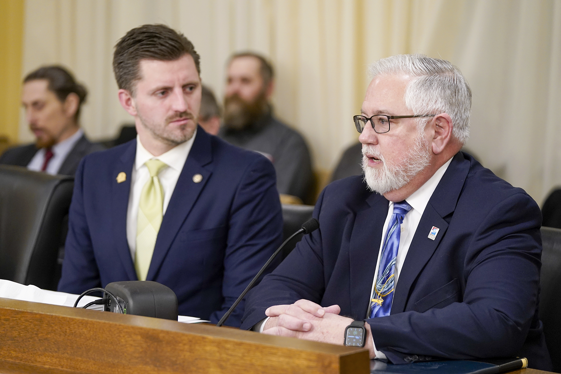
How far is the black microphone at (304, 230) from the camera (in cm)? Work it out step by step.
Opposite edges: (318, 222), (216, 324)
Actual size across the line of sight ≈ 24.3 cm
Size in the image = √((318 - 216)² + (324 - 222)²) = 144 px
Focal length ≈ 2760 px
Depth = focal length × actual size / size in the image = 2760 × 24.3 / 144 = 465.8 cm
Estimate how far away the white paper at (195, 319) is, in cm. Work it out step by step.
Opposite edges: (177, 318), (209, 322)
Actual size across the line of sight ≈ 5.4 cm
Size in the image = √((209 - 177)² + (322 - 318)²) = 32 px
Depth = focal length × actual size / size in the image = 2760 × 5.4 / 32 = 465.8 cm
